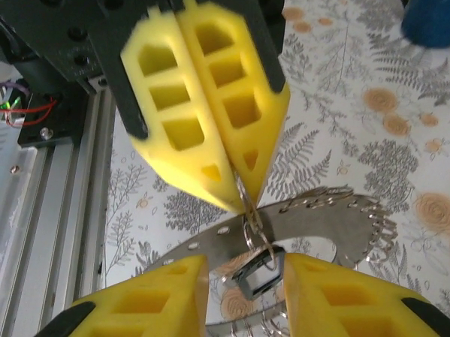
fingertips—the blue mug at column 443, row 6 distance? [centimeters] 41.5 cm.
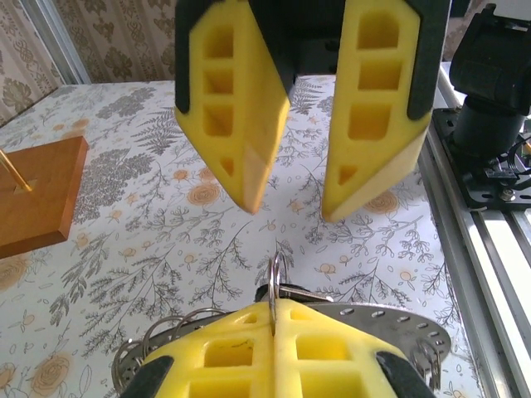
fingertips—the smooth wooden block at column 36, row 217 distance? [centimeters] 38.1 cm.
